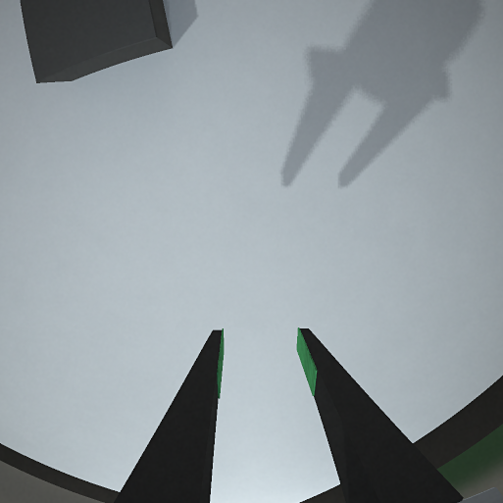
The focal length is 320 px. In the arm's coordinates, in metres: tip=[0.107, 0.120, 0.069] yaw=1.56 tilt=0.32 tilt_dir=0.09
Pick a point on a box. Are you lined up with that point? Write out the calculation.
Box: pixel (90, 34)
Spot straight below the gripper: (246, 229)
Gap right in the picture: about -0.093 m
Gap up in the picture: about 0.153 m
Picture right, in the arm's axes = (cos(yaw), sin(yaw)) = (cos(1.56), sin(1.56)) = (0.011, 1.000)
Picture up, in the arm's axes = (-sin(yaw), cos(yaw)) = (-1.000, 0.011)
Move = gap right * picture right + gap up * picture up = -0.093 * (0.011, 1.000) + 0.153 * (-1.000, 0.011) = (-0.154, -0.091) m
New position = tip + move = (0.107, 0.120) + (-0.154, -0.091) = (-0.047, 0.029) m
Length of the move = sqrt((-0.154)^2 + (-0.091)^2) = 0.179 m
Lined up (within 0.02 m)? 0.179 >= 0.02, so no
